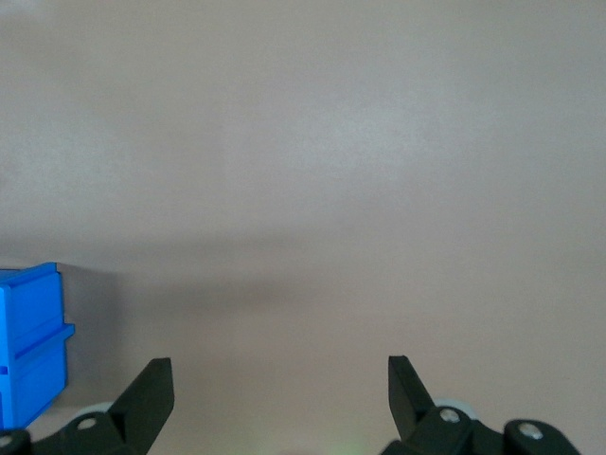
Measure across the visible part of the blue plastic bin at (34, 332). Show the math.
True span ≈ 24.6 cm
Edges: (37, 266), (37, 416)
Apparent span = 416 - 266 = 150 px
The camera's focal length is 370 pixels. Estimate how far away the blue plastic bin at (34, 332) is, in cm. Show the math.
Depth = focal length * true span / apparent span = 370 * 24.6 / 150 = 60.7 cm
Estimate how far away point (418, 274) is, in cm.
65.5
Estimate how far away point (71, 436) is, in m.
0.098
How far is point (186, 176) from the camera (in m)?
0.633
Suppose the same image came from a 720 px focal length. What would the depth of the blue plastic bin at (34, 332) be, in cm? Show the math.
Depth = focal length * true span / apparent span = 720 * 24.6 / 150 = 118.1 cm
